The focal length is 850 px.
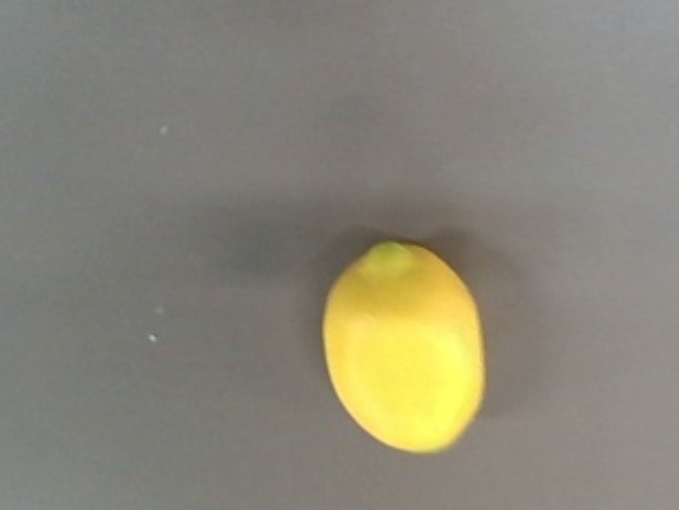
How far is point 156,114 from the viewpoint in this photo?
1.168ft

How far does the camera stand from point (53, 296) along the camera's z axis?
0.397 m

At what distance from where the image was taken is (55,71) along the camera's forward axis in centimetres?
35.7

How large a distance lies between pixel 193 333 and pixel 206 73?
0.117m

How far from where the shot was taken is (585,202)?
337mm

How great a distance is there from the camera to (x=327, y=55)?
33.4cm

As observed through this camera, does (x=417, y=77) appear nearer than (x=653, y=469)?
Yes

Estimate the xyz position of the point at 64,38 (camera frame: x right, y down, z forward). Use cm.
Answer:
(-10.7, -8.6, 35.1)

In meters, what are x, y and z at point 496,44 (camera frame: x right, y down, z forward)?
(0.061, -0.081, 0.320)

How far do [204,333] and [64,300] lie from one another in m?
0.063

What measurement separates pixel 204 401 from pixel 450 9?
8.23 inches

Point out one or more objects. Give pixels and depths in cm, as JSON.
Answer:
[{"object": "lemon", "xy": [406, 344], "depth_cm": 31.9}]

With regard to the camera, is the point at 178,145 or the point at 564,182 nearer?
the point at 564,182

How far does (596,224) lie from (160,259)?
0.187 meters

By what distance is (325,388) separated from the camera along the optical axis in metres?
0.391

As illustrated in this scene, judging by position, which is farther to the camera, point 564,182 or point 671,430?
point 671,430

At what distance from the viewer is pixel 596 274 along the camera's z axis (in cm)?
34.8

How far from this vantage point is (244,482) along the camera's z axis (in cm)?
41.8
